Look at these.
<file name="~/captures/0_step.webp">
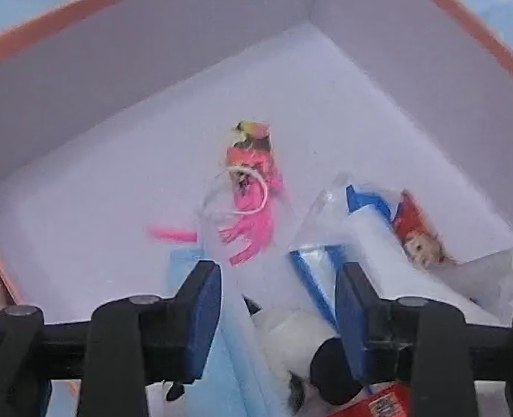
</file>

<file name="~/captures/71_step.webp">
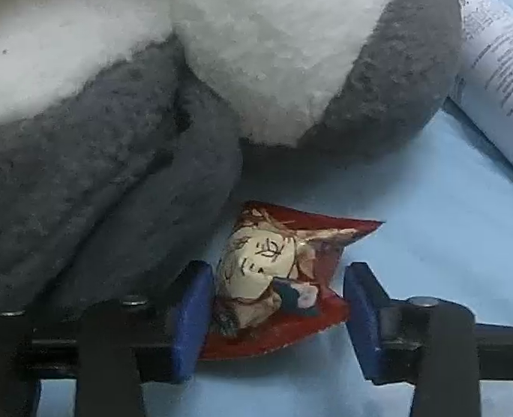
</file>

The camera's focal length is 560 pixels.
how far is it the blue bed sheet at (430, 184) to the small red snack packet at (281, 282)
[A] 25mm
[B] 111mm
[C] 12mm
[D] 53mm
B
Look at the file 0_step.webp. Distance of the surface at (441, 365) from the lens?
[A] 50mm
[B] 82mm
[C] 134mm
B
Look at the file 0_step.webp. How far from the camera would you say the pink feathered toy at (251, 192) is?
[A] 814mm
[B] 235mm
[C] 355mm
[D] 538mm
C
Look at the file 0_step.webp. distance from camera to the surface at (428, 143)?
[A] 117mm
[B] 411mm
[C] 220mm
B
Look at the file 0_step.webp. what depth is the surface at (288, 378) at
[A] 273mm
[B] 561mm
A
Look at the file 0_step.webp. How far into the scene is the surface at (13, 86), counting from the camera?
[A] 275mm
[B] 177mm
A
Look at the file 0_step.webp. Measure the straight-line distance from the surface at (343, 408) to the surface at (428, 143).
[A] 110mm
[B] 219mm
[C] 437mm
B
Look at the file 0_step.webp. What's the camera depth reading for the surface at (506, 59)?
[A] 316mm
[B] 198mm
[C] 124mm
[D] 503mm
A
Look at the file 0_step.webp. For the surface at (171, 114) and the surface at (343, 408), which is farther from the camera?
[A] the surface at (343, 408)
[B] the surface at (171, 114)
B
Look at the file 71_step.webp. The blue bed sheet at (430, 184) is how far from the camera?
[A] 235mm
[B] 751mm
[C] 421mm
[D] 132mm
A
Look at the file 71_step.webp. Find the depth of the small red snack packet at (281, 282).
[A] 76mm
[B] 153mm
B
